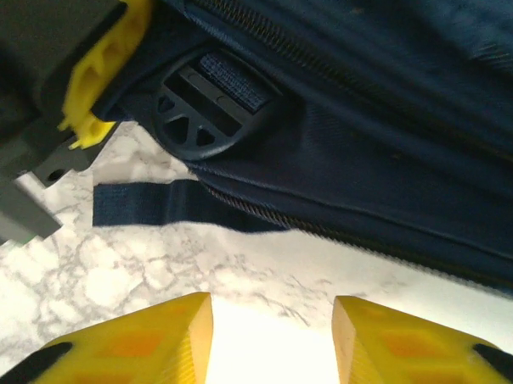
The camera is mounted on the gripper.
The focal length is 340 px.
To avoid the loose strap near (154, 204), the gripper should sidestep right.
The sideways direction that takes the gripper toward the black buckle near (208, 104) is left.
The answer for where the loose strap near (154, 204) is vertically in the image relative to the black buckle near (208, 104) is down.
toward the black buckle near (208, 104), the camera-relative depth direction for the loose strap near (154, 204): closer
